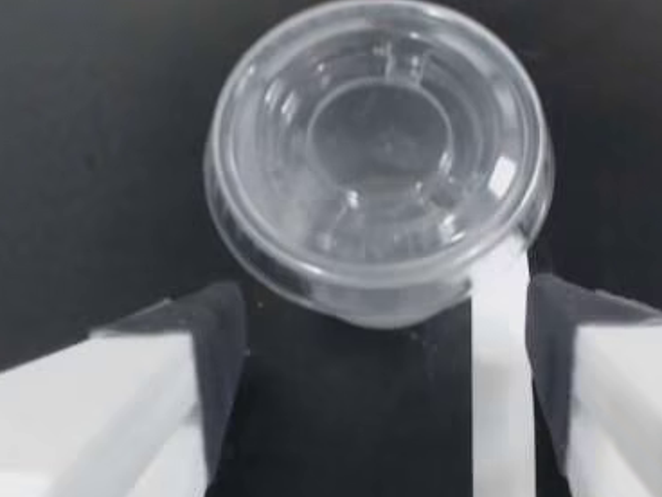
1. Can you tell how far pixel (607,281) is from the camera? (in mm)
About 150 mm
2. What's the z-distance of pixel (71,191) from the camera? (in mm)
About 163 mm
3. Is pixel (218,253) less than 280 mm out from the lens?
Yes
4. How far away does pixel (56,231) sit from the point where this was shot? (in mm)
About 161 mm
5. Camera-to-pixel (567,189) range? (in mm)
About 156 mm
